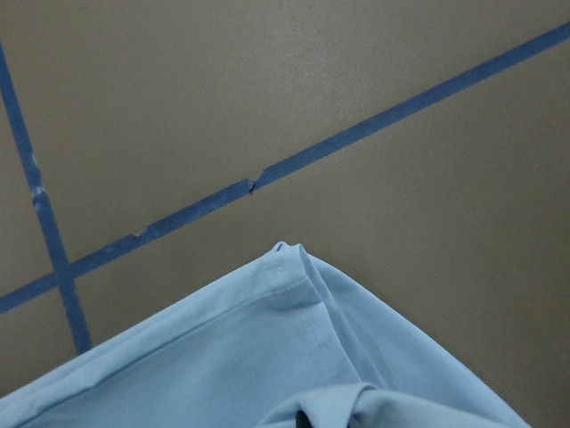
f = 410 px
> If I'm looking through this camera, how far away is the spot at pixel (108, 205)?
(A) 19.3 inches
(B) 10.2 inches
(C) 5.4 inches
B
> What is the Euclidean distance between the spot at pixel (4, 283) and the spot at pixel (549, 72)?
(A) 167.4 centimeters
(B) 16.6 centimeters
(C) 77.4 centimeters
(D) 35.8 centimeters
D
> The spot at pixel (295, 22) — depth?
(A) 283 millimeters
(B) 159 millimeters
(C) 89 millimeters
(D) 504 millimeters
A
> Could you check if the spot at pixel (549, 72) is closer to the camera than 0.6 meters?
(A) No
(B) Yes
B
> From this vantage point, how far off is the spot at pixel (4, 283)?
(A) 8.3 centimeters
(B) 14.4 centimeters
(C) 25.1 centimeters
C
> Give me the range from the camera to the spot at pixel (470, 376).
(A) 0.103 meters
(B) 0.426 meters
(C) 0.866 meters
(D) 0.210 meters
D
